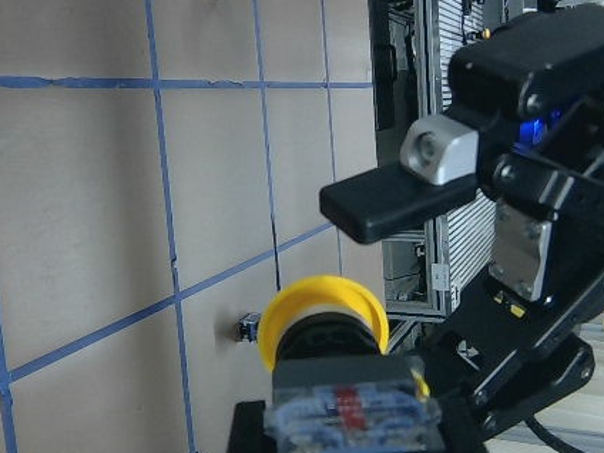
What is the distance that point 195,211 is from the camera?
78.1cm

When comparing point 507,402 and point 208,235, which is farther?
point 208,235

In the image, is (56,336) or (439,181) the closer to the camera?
(439,181)

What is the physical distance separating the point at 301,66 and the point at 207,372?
486 mm

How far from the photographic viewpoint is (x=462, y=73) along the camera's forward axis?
8.63 inches

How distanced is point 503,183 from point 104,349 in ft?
1.726

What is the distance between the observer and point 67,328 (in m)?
0.608

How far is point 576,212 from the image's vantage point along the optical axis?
0.709 feet

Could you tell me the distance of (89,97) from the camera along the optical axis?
0.618m

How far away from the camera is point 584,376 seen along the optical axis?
0.266 m

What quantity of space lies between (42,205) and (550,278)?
463mm

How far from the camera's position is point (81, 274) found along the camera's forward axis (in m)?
0.620

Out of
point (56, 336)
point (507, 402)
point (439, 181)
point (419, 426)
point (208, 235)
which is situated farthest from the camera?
point (208, 235)

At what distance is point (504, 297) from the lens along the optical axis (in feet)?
0.836

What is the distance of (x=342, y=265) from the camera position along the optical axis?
1200 millimetres

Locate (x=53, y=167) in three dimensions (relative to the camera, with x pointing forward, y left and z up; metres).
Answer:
(0.582, 0.218, 0.052)

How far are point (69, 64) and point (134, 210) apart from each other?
0.530ft

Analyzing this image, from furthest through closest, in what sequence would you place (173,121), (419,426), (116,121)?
(173,121) > (116,121) > (419,426)

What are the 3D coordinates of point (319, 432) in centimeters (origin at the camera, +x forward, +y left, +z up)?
(13.3, -0.4, -4.1)

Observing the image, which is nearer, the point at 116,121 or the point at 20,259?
the point at 20,259

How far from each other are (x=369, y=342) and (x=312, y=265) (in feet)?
2.974

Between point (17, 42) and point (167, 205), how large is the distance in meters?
0.246

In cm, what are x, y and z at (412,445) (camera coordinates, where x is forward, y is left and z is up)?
(12.8, -2.1, -4.1)
